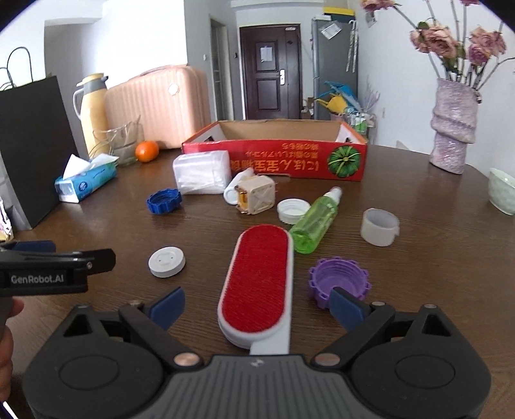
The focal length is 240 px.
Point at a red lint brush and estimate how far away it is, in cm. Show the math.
Position in the image: (257, 284)
Edges: (223, 287), (292, 290)
Size in pixels = √((292 - 223)² + (290 - 287)²) = 69 px
Real size ≈ 5.5 cm
Depth = focal length × real size / size in pixels = 240 × 5.5 / 69 = 19.1 cm
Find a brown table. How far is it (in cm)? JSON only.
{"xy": [418, 290], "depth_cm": 19.4}
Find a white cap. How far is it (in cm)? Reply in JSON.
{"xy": [291, 209], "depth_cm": 29.7}
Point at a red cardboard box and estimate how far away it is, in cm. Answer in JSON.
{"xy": [277, 157], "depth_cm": 38.7}
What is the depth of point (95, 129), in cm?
59.2
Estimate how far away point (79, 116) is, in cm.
59.3
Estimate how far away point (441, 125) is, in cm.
41.6
